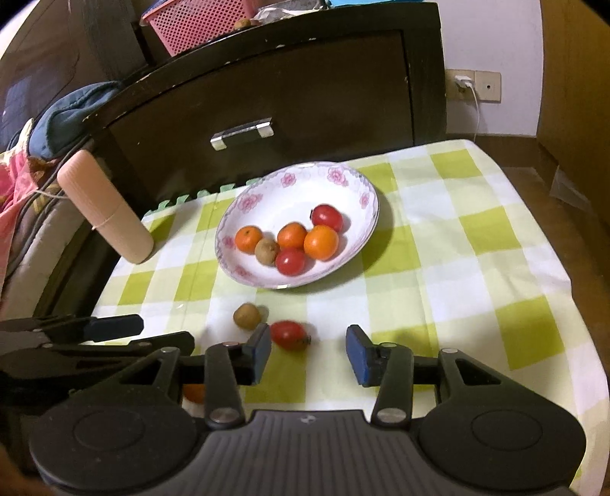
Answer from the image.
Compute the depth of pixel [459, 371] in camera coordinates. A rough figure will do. roughly 8 cm
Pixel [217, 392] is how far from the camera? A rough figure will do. roughly 7 cm
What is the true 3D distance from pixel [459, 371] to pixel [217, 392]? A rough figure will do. roughly 7 cm
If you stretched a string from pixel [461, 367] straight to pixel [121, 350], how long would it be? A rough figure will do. roughly 17 cm
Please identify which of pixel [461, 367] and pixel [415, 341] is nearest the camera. pixel [461, 367]
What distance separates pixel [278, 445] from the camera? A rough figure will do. roughly 5 cm
